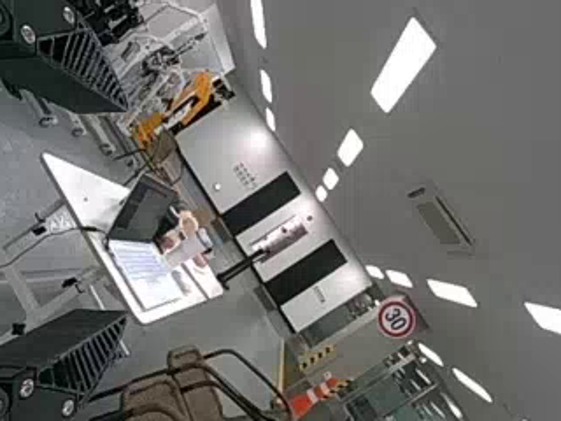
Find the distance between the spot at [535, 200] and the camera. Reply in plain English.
Roughly 2.71 meters.
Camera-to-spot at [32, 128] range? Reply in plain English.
It's 2.87 meters away.
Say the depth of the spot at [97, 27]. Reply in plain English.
Estimated at 2.86 meters.
